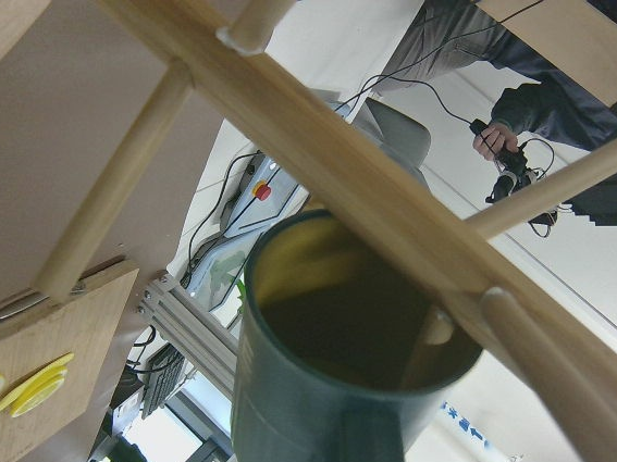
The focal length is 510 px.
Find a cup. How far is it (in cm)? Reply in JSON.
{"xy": [326, 415], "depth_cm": 12.6}
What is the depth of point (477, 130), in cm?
122.2
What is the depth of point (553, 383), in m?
0.103
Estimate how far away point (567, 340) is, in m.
0.136
